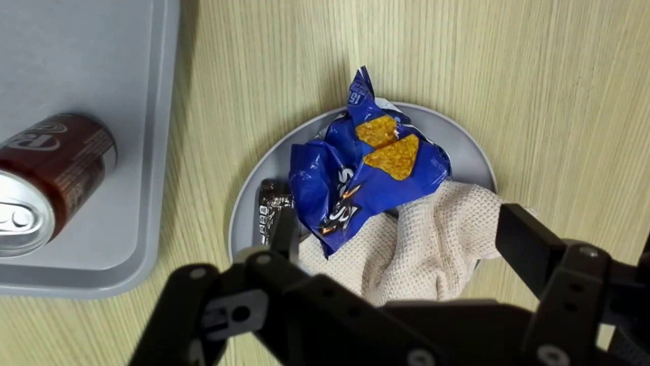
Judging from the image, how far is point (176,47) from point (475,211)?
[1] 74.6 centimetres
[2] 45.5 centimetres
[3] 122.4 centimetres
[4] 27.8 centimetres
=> 4
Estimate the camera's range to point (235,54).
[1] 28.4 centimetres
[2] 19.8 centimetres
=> 1
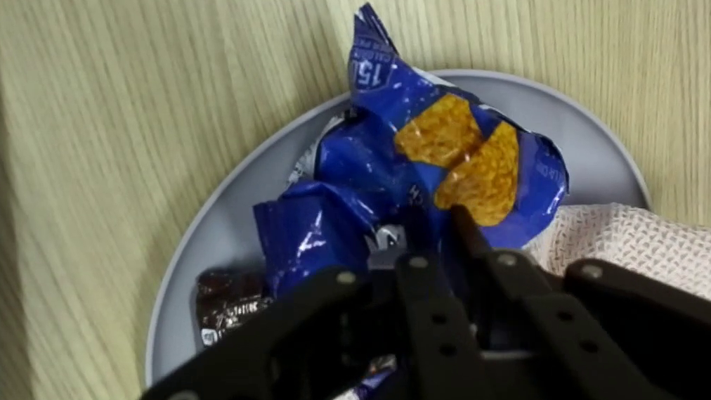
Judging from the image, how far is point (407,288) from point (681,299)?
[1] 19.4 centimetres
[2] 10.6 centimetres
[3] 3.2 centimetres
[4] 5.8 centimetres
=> 4
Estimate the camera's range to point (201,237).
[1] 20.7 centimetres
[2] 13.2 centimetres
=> 1
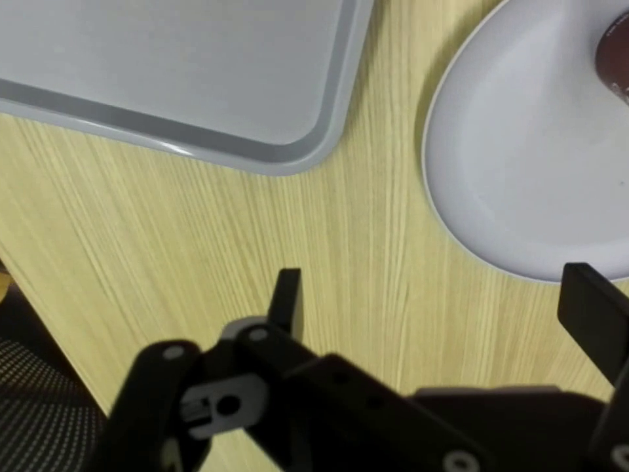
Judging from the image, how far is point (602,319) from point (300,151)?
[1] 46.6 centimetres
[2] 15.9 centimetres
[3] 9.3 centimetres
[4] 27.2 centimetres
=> 4
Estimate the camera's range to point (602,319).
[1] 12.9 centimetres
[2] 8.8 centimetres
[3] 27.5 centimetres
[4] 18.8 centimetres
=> 1
